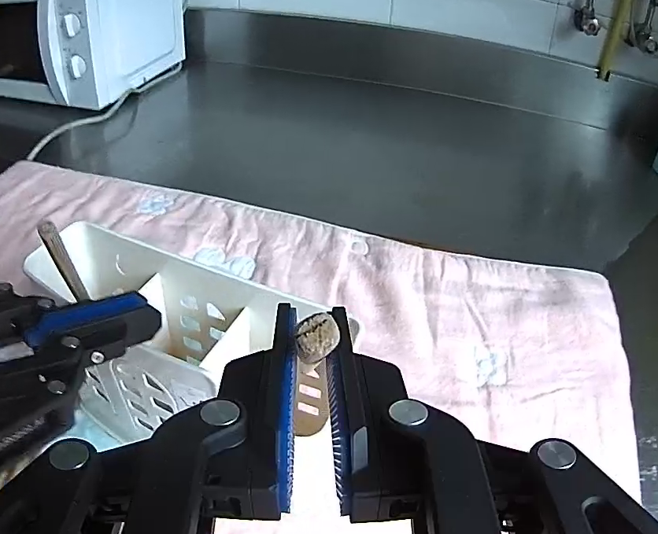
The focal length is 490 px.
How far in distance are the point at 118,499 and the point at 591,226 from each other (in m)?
0.657

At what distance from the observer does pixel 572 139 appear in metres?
0.804

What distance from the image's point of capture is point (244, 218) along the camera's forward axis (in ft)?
1.740

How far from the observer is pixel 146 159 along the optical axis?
0.636 m

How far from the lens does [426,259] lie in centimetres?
49.2

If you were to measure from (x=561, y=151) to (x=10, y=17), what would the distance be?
3.373 feet

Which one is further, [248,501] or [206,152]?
[206,152]

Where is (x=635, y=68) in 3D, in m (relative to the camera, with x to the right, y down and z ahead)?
(0.625, -0.370, 0.771)

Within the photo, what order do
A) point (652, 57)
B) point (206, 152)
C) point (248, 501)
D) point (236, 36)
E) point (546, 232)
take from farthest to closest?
point (236, 36)
point (652, 57)
point (206, 152)
point (546, 232)
point (248, 501)

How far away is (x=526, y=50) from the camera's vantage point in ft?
2.688

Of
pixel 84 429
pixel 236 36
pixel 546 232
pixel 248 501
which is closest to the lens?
pixel 248 501

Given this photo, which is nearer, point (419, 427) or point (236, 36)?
point (419, 427)

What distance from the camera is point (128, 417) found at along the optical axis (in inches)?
11.01

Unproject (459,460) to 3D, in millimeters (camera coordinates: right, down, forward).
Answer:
(21, 31, 71)

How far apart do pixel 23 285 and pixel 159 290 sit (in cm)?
24.8

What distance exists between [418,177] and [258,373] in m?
0.586

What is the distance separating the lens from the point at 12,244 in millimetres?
461

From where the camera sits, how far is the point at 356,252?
50.1 centimetres

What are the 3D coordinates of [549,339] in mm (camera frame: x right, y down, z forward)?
(205, 73, 418)

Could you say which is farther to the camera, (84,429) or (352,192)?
(352,192)

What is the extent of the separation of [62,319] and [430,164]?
1.913 feet

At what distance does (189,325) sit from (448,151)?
55.0cm

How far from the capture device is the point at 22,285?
0.418 meters
